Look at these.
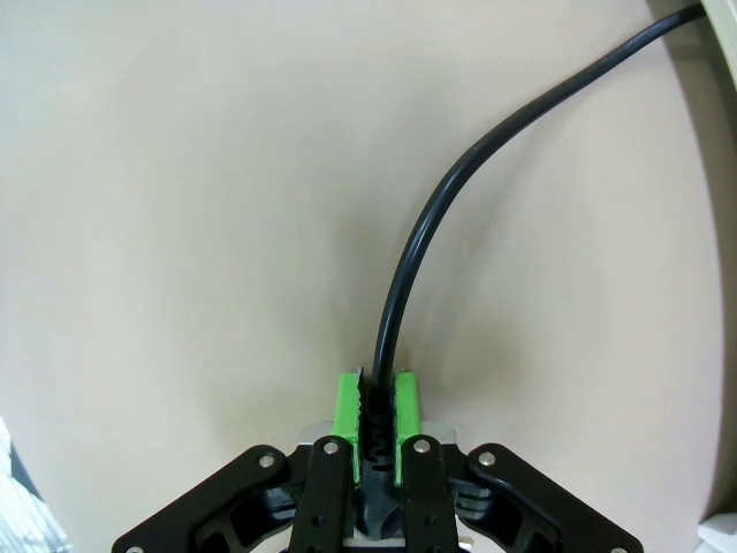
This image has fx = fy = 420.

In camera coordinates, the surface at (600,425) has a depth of 16.4 cm.
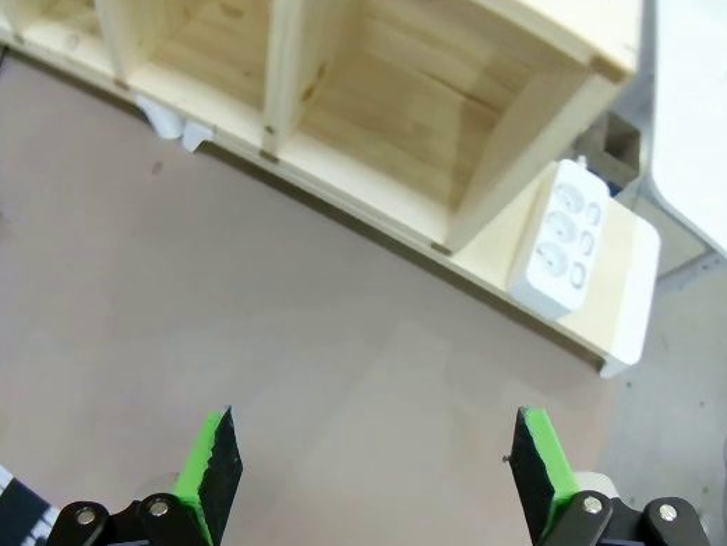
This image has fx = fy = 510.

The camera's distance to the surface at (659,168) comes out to 72.4 cm.
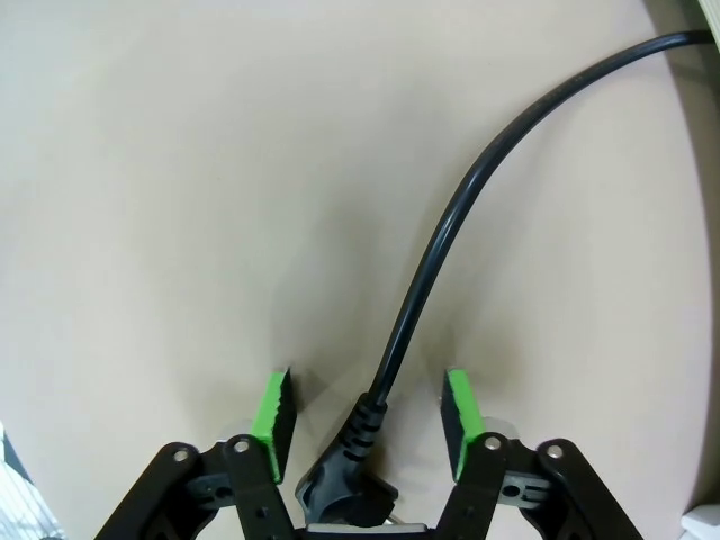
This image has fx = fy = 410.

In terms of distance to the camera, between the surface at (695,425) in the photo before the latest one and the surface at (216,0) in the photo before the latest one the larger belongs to the surface at (695,425) in the photo before the latest one.
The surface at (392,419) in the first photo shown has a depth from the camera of 13.4 cm.
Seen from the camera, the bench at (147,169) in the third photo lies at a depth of 14.3 cm.
